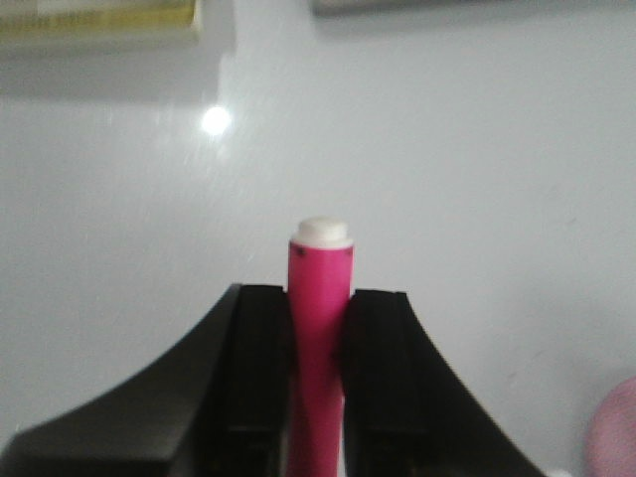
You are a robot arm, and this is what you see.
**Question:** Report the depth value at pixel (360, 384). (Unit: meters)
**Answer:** 0.082 m.

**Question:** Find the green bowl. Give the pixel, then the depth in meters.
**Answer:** Not in view.

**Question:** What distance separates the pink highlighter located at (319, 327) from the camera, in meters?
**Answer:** 0.107 m.

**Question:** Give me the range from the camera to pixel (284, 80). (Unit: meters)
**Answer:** 0.266 m.

